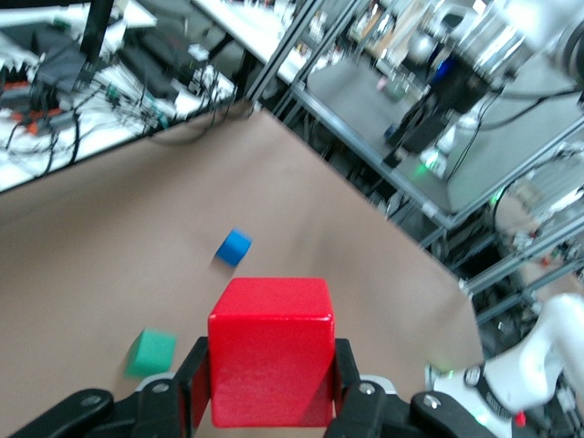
Input: camera to the red block located at (271, 350) distance pls
Round it.
Output: 0.14 m
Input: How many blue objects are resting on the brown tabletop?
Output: There is one blue object resting on the brown tabletop.
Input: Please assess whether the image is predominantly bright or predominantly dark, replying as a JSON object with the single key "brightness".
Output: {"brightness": "predominantly bright"}
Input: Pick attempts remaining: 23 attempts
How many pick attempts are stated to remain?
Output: There are 23 pick attempts remaining.
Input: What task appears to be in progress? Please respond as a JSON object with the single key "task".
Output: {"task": "A gripper appears to be holding and moving a block above a tabletop."}
